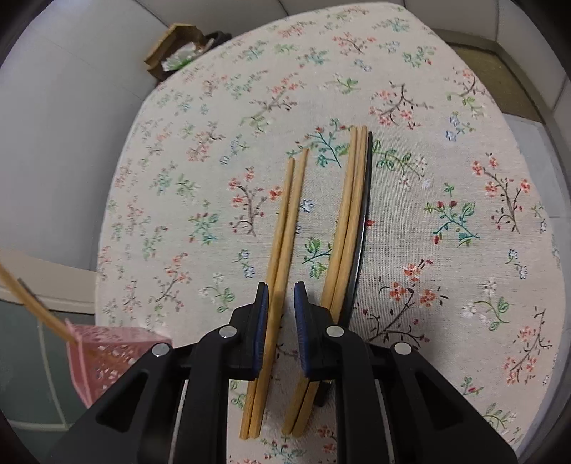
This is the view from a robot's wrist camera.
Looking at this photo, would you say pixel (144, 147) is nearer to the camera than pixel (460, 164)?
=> no
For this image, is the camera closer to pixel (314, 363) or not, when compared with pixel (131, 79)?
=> yes
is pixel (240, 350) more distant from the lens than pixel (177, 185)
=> no
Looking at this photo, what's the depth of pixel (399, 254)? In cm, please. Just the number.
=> 12.1
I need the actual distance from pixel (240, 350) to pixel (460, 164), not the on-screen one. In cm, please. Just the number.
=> 17.1
